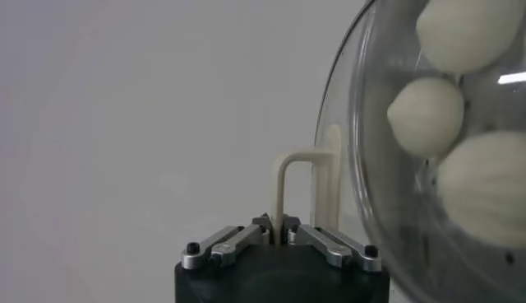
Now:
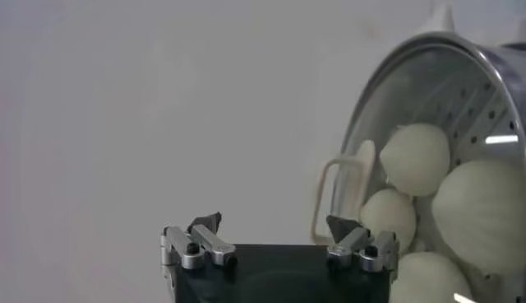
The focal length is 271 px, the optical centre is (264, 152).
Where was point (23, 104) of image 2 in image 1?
out of view
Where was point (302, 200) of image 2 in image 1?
[307, 127]
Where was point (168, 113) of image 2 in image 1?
[138, 39]
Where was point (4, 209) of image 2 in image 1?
out of view
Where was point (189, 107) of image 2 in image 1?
[161, 29]
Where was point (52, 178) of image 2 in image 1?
[15, 134]
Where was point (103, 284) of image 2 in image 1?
[100, 242]
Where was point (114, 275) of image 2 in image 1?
[109, 232]
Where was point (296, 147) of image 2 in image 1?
[295, 65]
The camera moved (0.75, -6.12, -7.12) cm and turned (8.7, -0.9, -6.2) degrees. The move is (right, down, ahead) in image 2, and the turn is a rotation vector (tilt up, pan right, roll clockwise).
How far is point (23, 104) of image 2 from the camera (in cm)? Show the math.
Same point in image 1: out of view, so can't triangulate
Depth ≈ 55.9 cm
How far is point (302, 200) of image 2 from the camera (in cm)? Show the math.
Same point in image 1: (307, 127)
Lens distortion: small
With the camera's turn undone = (307, 127) rotated by (-8.7, 0.9, 6.2) degrees = (312, 173)
Shift in y = 173 − 200 = -27 px
Pixels from centre = 173 − 152 = 21 px
Depth = (focal length × move down − pixels from centre × move ahead) / shift = (271 × (-6.12) − 21 × (-7.12)) / (-27) = (-1658.52 − (-149.52)) / (-27) = -1509 / (-27) = 55.9 cm
